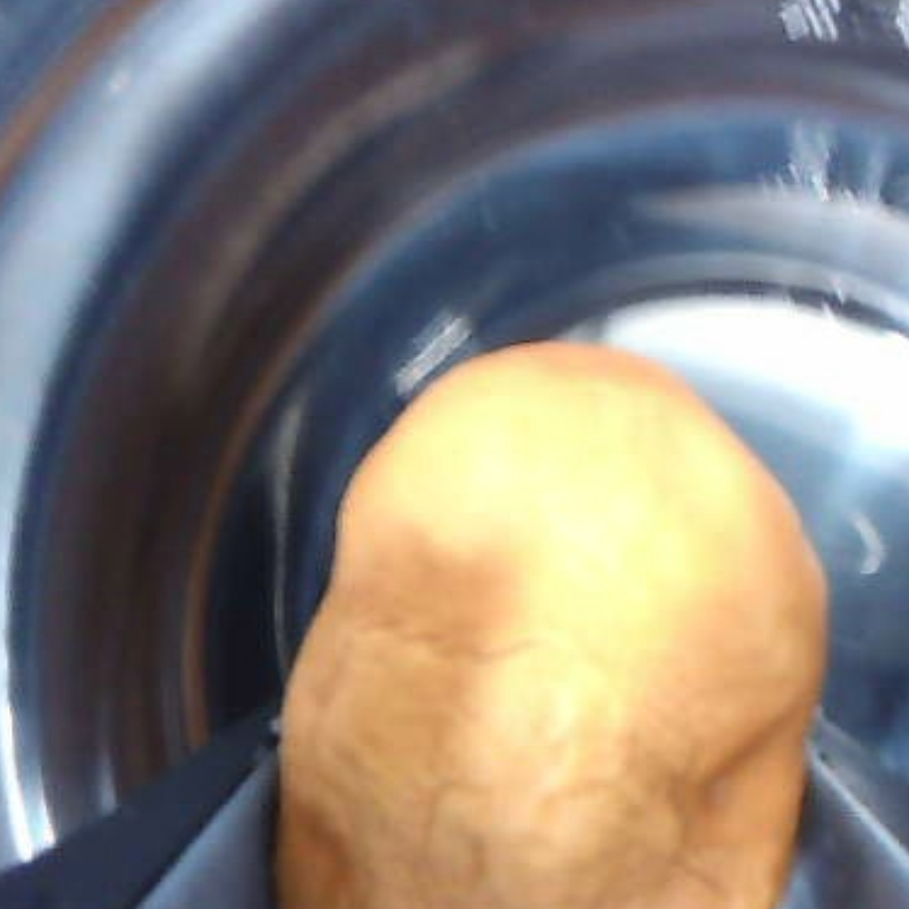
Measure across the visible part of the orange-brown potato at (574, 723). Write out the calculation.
True size ≈ 4.7 cm
Edge pixels: (283, 712), (810, 733)
Size in the image = √((810 - 283)² + (733 - 712)²) = 527 px
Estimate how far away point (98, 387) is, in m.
0.14
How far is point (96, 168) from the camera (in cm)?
13.7
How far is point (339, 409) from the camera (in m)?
0.17
